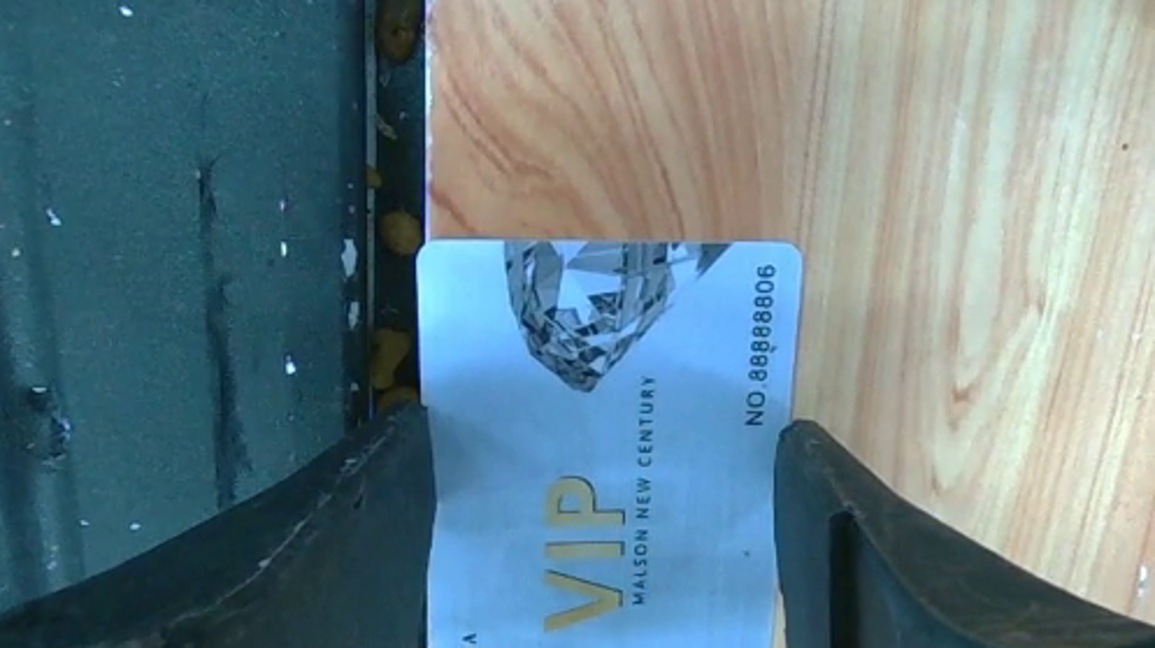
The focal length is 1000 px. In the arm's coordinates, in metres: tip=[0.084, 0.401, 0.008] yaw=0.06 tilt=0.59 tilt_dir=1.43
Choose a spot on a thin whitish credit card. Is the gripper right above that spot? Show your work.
Thin whitish credit card: at (607, 349)
Going straight down, the gripper lands at: (603, 430)
Gap right in the picture ≈ 0.001 m
Gap up in the picture ≈ 0.014 m
Picture right, in the arm's axes = (cos(yaw), sin(yaw)) = (cos(0.06), sin(0.06)) = (0.998, 0.060)
Picture up, in the arm's axes = (-sin(yaw), cos(yaw)) = (-0.060, 0.998)
Move = gap right × picture right + gap up × picture up = 0.001 × (0.998, 0.060) + 0.014 × (-0.060, 0.998) = (0.000, 0.014) m
Goal = tip + move = (0.084, 0.401) + (0.000, 0.014) = (0.084, 0.415) m
Distance to move = √(0.000² + 0.014²) = 0.014 m
Lined up (within 0.02 m)? 0.014 < 0.02, so yes
